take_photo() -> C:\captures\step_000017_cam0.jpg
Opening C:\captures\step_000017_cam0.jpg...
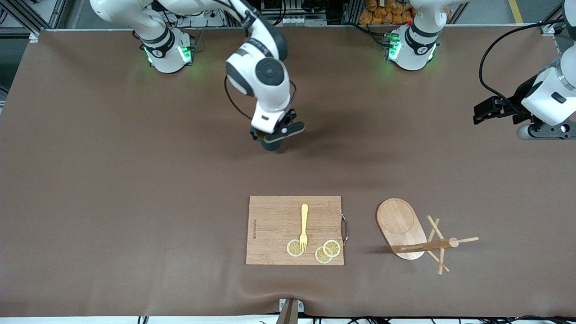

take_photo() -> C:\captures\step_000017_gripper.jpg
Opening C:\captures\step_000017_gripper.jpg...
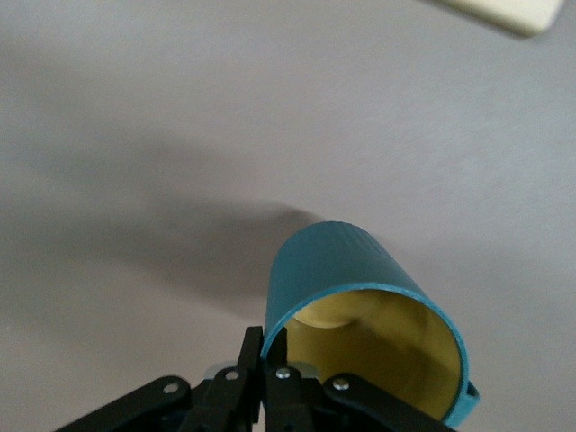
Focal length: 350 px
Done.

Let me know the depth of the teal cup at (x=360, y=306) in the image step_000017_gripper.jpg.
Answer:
22.2 centimeters
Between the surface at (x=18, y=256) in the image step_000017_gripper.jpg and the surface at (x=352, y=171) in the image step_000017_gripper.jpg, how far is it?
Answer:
27.8 centimeters
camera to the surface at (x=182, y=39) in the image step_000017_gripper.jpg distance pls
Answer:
24.2 centimeters
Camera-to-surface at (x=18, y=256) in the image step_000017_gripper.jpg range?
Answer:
28.2 centimeters
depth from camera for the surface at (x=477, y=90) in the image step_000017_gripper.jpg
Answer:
24.9 centimeters
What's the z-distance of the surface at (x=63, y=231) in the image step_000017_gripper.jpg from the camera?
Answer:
27.6 centimeters
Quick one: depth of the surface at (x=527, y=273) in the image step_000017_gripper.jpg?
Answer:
27.8 centimeters
